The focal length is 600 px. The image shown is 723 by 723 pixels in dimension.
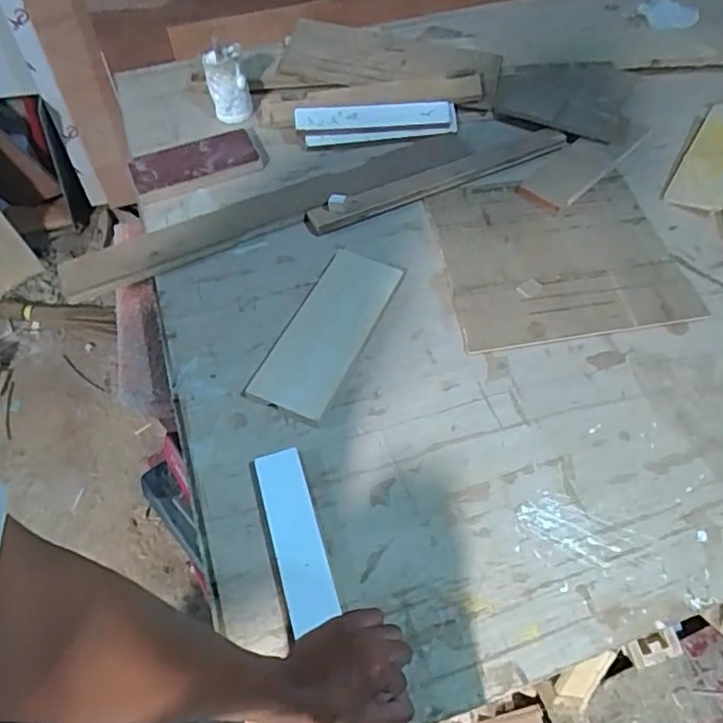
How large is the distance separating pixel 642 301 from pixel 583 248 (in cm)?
10.8

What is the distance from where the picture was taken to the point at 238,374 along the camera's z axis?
723mm

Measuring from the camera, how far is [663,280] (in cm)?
79.0

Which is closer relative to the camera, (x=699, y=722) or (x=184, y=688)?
(x=184, y=688)

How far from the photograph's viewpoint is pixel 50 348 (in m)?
1.594

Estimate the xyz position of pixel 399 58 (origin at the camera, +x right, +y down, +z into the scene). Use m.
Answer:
(0.063, -0.513, 0.994)

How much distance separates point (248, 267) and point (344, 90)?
0.354 m

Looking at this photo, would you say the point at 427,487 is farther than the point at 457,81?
No

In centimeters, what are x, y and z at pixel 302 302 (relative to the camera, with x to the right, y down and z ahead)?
(-7.8, -7.7, 77.9)

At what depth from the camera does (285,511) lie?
62.5cm

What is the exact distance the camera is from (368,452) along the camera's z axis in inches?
26.39

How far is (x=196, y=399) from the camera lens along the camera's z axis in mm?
712

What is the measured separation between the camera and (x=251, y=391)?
2.293 ft

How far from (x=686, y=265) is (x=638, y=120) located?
0.992 ft

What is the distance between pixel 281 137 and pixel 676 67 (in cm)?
71.1

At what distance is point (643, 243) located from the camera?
32.71 inches

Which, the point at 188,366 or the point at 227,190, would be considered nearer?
the point at 188,366

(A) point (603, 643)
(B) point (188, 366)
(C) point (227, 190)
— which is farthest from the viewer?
(C) point (227, 190)

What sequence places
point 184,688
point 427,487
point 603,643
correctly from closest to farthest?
point 184,688
point 603,643
point 427,487

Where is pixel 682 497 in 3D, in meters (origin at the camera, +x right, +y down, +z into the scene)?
(0.341, 0.145, 0.634)

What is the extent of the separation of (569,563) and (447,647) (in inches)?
5.85

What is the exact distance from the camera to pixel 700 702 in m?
1.030

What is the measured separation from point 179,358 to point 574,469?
485 millimetres
